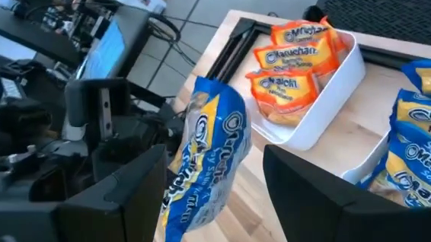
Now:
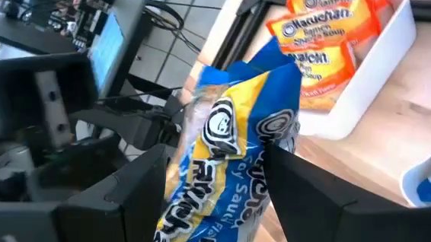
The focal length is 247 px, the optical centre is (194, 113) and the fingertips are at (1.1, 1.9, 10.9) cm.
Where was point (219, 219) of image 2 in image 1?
[200, 184]
